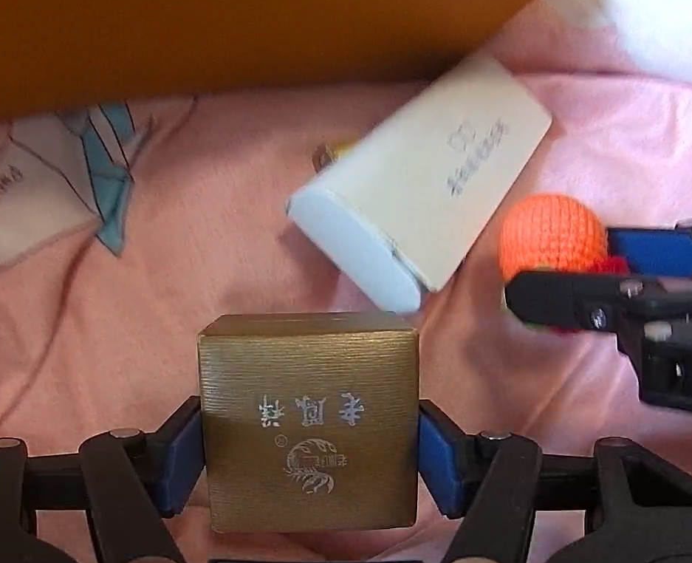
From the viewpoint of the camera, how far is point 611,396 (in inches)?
8.06

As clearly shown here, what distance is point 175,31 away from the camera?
177mm

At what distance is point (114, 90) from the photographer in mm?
199

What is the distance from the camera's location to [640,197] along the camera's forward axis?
240 mm

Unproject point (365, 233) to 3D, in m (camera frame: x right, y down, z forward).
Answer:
(0.007, -0.017, 0.188)

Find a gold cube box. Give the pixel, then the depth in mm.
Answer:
(310,428), 125 mm

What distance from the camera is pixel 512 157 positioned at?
0.240 metres

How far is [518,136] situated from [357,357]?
0.174 metres

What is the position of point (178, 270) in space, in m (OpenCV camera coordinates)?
(-0.065, -0.004, 0.207)

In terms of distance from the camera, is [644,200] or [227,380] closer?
[227,380]

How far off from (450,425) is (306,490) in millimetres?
38

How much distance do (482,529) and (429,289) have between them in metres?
0.119

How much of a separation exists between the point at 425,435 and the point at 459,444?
17mm

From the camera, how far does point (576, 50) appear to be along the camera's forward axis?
263 millimetres

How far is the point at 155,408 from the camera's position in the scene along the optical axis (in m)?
0.186

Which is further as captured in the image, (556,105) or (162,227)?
(556,105)

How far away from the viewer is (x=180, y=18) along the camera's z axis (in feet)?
0.564
